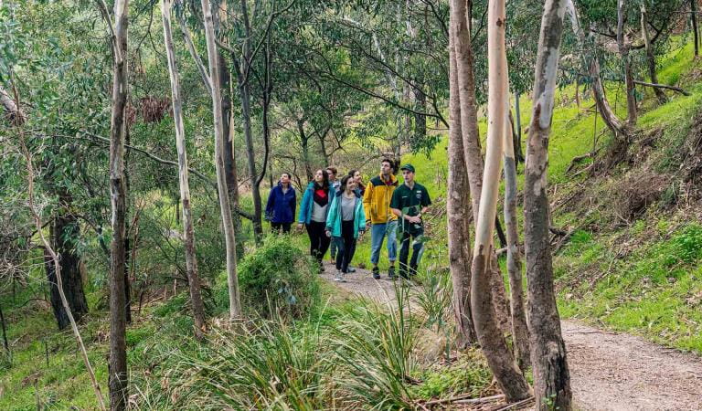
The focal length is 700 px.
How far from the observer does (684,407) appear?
5164mm

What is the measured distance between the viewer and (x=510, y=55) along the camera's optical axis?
13406 millimetres

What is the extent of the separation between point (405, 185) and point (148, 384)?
4860 mm

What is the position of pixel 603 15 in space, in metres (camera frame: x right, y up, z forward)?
(5.69, 4.29, 15.72)

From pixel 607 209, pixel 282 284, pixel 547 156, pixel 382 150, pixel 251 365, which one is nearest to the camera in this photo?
pixel 547 156

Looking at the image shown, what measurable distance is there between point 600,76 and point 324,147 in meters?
10.4

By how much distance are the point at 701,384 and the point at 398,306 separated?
2.62m

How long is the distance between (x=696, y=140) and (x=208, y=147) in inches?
379

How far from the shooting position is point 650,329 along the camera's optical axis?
7.56 m

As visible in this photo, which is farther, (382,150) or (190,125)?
(382,150)

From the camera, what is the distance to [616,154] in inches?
550

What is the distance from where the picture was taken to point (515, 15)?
15844mm

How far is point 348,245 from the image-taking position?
12.3 m

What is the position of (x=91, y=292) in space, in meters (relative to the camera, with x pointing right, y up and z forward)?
(-6.74, -2.27, 18.17)

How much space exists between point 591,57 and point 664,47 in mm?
7725

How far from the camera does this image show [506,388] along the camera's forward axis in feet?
16.0

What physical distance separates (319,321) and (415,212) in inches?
66.3

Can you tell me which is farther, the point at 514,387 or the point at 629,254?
the point at 629,254

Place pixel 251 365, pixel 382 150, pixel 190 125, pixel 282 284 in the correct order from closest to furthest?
pixel 251 365 → pixel 282 284 → pixel 190 125 → pixel 382 150

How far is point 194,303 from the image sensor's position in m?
9.34

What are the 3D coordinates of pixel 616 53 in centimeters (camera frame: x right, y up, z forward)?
(639, 366, 1681)

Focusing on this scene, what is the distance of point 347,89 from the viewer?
57.8ft

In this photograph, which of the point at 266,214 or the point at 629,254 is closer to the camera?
the point at 629,254
